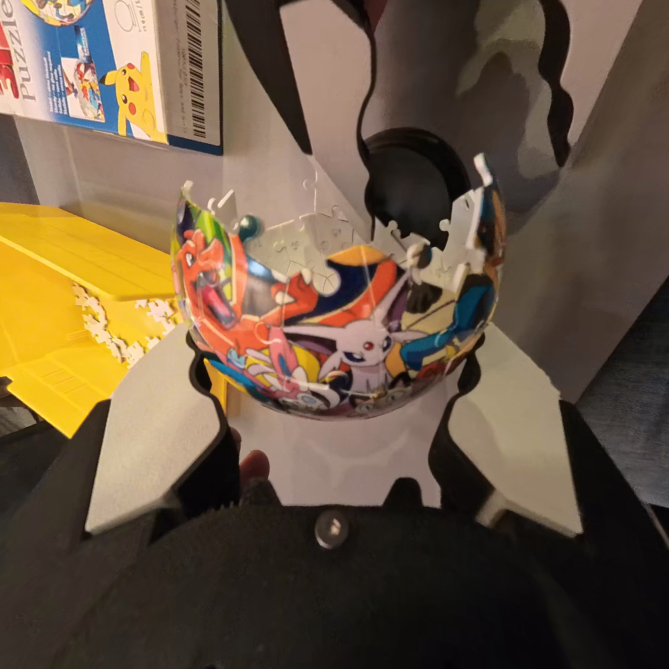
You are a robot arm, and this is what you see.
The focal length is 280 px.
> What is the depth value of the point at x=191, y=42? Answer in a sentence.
The camera sees the point at x=191, y=42 at a depth of 16.8 cm.
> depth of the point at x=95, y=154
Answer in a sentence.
The point at x=95, y=154 has a depth from the camera of 27.2 cm.
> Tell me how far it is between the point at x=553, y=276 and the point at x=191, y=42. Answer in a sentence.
Measured point to point, the point at x=553, y=276 and the point at x=191, y=42 are 25.2 cm apart.
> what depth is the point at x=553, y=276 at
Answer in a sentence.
As far as I can tell, the point at x=553, y=276 is 15.7 cm from the camera.
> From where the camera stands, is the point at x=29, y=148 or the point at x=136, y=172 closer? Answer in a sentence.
Comparing how far the point at x=29, y=148 and the point at x=136, y=172 are from the camera, the nearer is the point at x=136, y=172.
